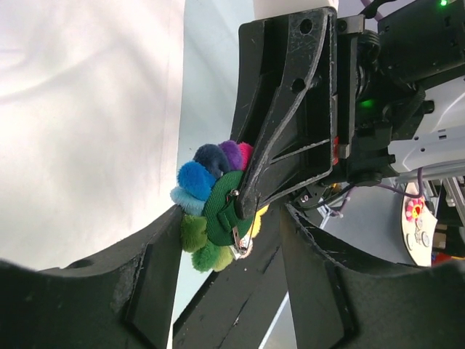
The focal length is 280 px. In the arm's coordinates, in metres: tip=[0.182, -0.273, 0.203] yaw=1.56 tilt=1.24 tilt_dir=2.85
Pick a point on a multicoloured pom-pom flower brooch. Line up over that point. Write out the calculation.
Multicoloured pom-pom flower brooch: pixel (216, 238)
Spot straight below the gripper: (226, 211)
Gap right in the image ~ -0.003 m
Gap up in the image ~ -0.014 m
Image right, in the arm's axes = (cos(yaw), sin(yaw)) = (cos(1.56), sin(1.56)) = (0.011, 1.000)
Image up, in the arm's axes = (-sin(yaw), cos(yaw)) = (-1.000, 0.011)
Move = gap right * image right + gap up * image up = -0.003 * (0.011, 1.000) + (-0.014) * (-1.000, 0.011) = (0.014, -0.003) m
Target = tip + move = (0.182, -0.273) + (0.014, -0.003) = (0.196, -0.276) m
Length of the move = sqrt(0.014**2 + (-0.003)**2) = 0.014 m
Lined up before moving (within 0.02 m)? 0.014 < 0.02, so yes
